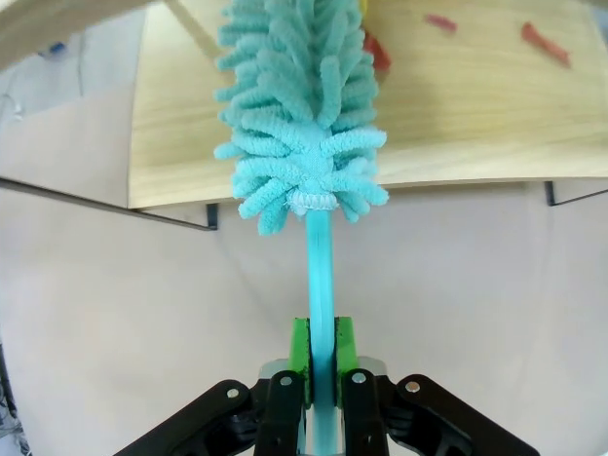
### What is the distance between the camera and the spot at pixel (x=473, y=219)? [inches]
14.0 inches

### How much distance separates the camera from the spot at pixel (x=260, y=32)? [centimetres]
12.4 centimetres

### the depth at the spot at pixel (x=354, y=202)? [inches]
5.2 inches

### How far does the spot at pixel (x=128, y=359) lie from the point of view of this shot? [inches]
14.8 inches

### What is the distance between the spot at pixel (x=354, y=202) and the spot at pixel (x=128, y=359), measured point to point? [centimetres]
38.1 centimetres

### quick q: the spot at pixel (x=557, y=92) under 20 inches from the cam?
Yes

